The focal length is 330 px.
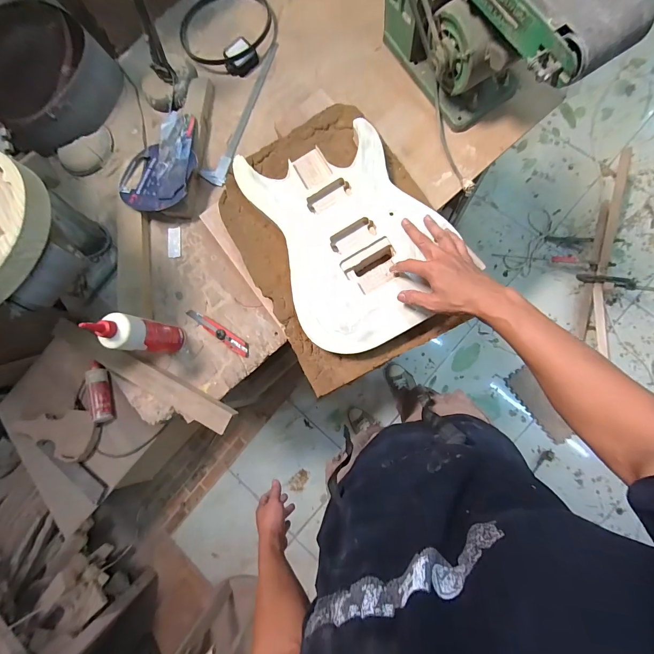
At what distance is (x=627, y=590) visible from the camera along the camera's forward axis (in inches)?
6.74

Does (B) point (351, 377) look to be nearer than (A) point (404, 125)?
Yes

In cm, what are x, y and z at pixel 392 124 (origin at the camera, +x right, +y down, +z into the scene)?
(14.6, -45.5, 73.7)

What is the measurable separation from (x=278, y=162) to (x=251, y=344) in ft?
1.25

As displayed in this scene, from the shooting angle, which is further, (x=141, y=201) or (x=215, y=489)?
(x=215, y=489)

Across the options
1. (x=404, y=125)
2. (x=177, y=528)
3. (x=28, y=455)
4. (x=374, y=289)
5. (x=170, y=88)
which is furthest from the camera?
(x=177, y=528)

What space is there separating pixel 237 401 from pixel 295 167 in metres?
0.83

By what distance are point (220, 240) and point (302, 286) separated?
0.902 feet

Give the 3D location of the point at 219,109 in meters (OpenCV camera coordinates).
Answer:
(-0.266, -0.535, 0.809)

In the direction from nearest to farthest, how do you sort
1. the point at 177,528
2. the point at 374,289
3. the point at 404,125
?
the point at 374,289
the point at 404,125
the point at 177,528

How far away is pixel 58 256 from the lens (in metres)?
0.54

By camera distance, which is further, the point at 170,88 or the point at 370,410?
the point at 370,410

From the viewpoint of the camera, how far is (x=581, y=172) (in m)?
1.31

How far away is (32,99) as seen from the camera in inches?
34.20

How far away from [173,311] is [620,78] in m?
1.86

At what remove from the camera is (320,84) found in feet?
2.57

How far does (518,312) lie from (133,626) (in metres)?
1.86

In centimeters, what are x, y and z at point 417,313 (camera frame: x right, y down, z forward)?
(14.9, -2.3, 54.3)

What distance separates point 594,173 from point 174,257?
1583mm

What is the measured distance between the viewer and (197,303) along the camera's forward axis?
0.77 meters

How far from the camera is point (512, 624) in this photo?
0.18 m

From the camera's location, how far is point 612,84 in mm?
1294

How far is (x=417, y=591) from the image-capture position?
221 mm
